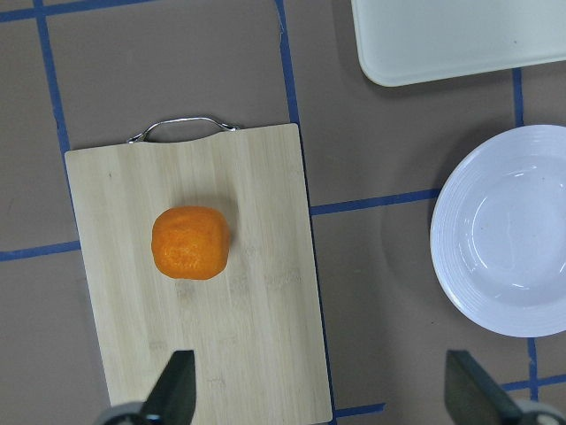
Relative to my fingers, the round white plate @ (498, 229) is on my right.
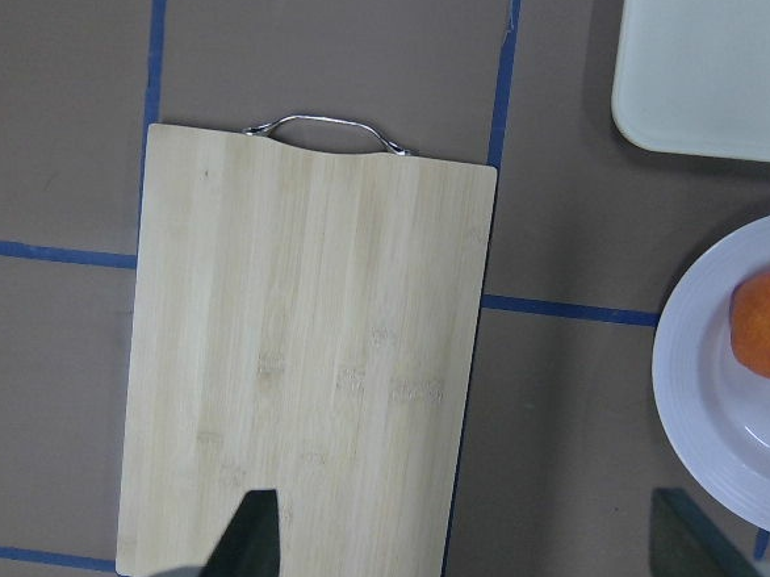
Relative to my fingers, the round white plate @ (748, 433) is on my right.
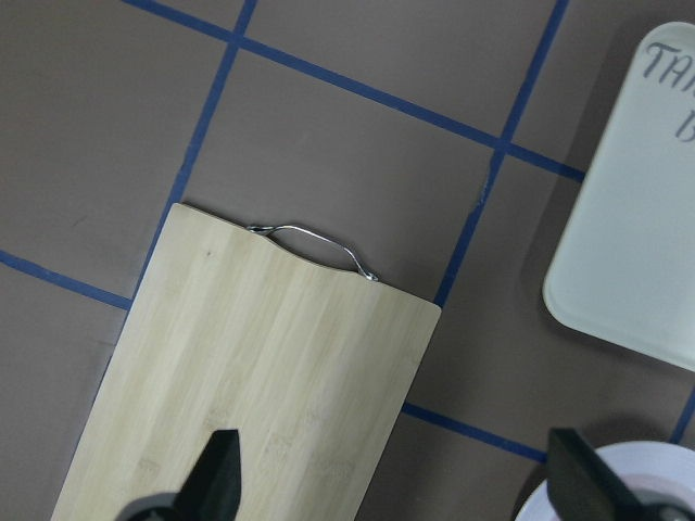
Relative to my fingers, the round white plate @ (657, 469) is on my right.
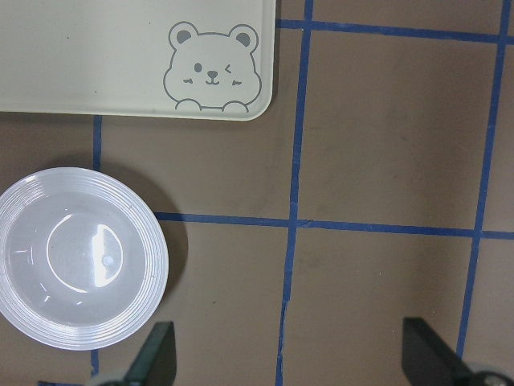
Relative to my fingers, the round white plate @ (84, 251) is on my left.
